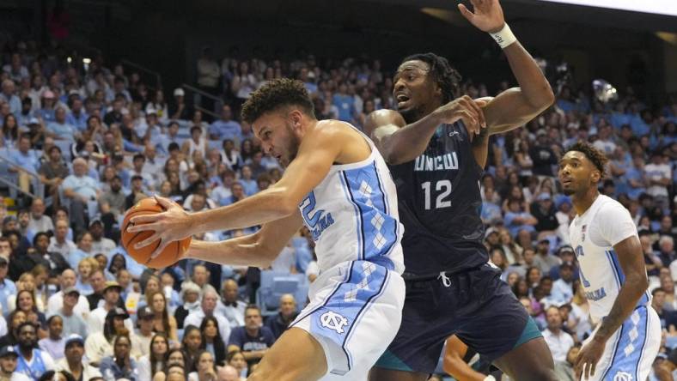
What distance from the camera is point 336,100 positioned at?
17.7 meters

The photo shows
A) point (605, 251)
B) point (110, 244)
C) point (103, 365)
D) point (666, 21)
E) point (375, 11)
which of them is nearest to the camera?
point (605, 251)

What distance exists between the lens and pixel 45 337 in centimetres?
949

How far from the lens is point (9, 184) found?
12016 millimetres

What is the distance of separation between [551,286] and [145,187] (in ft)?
18.2

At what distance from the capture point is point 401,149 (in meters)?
4.47

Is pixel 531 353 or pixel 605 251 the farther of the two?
pixel 605 251

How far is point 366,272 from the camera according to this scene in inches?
155

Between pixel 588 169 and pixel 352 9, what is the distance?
56.8 feet

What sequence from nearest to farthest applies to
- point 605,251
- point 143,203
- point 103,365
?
point 143,203, point 605,251, point 103,365

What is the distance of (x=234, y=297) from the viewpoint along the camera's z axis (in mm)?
11148

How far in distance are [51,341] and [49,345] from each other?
49 mm

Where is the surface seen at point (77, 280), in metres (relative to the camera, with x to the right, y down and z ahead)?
(-2.85, 0.98, 10.55)

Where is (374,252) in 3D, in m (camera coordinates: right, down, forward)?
(0.15, 0.26, 4.00)

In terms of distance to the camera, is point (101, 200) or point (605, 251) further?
point (101, 200)

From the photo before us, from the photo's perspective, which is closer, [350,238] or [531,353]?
[350,238]

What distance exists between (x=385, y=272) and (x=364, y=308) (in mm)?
190

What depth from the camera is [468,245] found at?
4.86 metres

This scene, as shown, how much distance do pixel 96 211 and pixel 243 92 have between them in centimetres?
629

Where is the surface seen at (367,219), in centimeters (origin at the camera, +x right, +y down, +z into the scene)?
(12, 12, 401)

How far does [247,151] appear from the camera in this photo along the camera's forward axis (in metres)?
15.0

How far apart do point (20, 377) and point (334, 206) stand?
18.3 feet

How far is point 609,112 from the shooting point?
2070cm
